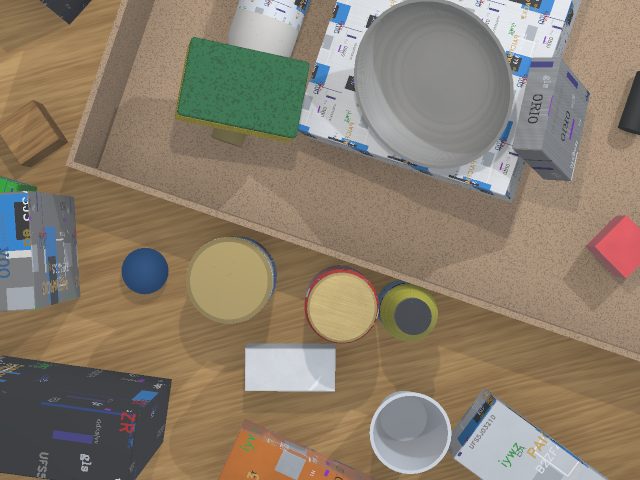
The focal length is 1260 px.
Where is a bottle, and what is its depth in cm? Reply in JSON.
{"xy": [407, 310], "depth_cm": 102.7}
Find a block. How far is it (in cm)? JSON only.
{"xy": [618, 246], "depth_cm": 113.5}
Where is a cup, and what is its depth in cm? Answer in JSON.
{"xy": [410, 432], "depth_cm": 117.6}
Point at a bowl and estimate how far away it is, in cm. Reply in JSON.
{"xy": [433, 83], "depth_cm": 107.5}
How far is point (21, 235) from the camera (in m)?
0.994
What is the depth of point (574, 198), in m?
1.175
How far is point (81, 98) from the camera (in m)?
1.177
